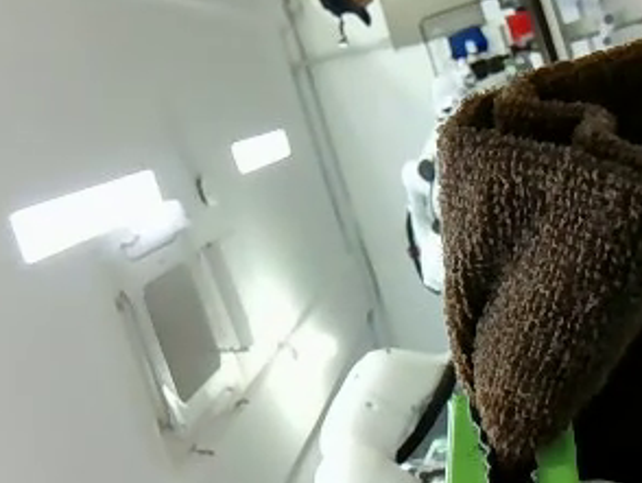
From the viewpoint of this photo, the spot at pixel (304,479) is 3.87 meters away.
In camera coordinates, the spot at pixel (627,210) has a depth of 0.11 meters.
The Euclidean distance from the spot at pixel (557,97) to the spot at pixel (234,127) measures 4.36 meters.
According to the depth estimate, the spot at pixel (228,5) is 4.97 meters from the camera.
